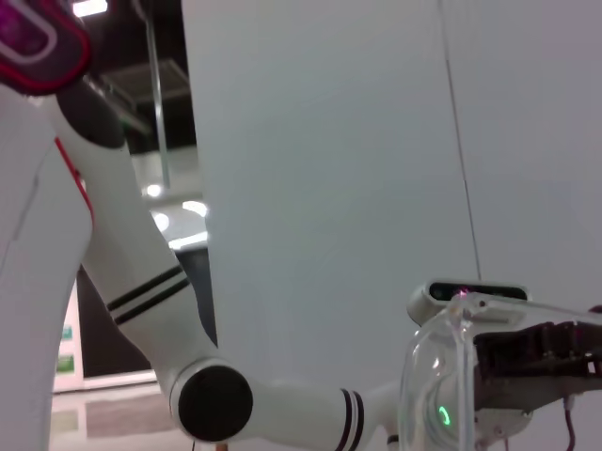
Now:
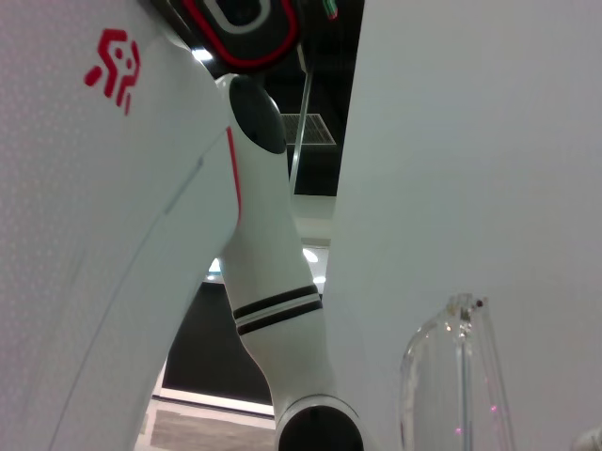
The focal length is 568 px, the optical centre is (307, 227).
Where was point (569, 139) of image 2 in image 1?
[393, 60]
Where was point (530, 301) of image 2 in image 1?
[390, 213]
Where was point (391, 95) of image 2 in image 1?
[226, 47]
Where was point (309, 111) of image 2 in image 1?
[160, 58]
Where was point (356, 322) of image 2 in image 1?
[246, 271]
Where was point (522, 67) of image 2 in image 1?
out of view
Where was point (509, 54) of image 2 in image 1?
out of view
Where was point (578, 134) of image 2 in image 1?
[400, 54]
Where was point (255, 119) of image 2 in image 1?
[85, 120]
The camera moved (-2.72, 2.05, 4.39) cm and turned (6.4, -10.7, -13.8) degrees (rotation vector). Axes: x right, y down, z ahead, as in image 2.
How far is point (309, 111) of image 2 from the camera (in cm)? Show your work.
In image 1: (160, 58)
Lens distortion: small
Corrected for the turn = (160, 58) rotated by (-6.4, 10.7, 13.8) degrees = (305, 112)
Disparity in x = 305 - 309 = -4 px, too small to triangulate
Depth ~ 444.7 cm
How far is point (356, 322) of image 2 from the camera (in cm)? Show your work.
In image 1: (246, 271)
Lens distortion: small
Corrected for the turn = (246, 271) rotated by (-6.4, 10.7, 13.8) degrees = (335, 332)
Disparity in x = 335 - 356 = -21 px
Pixels from centre = 335 - 307 = 28 px
Depth = (focal length * move right - pixels from centre * move ahead) / disparity = (568 * (-2.72) - 28 * 4.39) / (-21) = (-1544.96 - 122.92) / (-21) = -1667.88 / (-21) = 79.4 cm
